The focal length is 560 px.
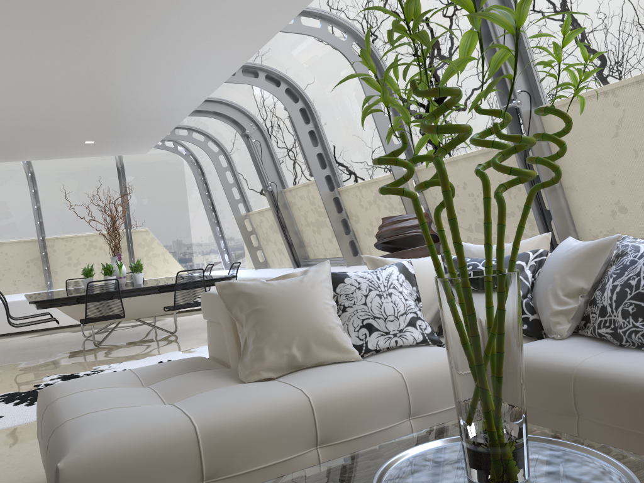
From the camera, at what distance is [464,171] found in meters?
5.17

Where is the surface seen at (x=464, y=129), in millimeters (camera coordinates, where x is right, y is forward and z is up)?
(317, 1243, 250)

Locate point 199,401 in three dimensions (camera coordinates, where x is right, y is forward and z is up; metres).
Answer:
(-0.49, 2.21, -0.63)

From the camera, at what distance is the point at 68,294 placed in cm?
719

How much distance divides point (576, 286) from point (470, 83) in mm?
2694

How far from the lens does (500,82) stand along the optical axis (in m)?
4.27

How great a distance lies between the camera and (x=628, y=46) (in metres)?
3.65

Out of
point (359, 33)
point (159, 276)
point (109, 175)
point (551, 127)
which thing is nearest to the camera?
point (551, 127)

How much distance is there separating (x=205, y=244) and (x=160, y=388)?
29.6 feet

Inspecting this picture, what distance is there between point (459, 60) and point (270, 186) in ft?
22.4

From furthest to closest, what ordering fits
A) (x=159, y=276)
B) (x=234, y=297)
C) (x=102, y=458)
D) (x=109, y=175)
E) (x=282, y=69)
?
1. (x=159, y=276)
2. (x=109, y=175)
3. (x=282, y=69)
4. (x=234, y=297)
5. (x=102, y=458)

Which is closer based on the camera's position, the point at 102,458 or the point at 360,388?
the point at 102,458

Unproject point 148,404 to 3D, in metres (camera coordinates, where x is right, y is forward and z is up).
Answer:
(-0.73, 2.33, -0.68)

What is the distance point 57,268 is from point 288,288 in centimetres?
935

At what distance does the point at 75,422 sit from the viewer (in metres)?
2.11

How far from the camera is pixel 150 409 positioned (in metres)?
2.16

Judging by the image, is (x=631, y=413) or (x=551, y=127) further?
(x=551, y=127)

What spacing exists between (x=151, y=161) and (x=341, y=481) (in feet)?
32.8

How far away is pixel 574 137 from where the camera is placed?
163 inches

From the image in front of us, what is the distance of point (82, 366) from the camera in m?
6.07

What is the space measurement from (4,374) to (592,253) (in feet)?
19.9

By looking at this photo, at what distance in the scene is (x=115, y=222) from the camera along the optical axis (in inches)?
319

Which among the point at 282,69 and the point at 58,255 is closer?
the point at 282,69
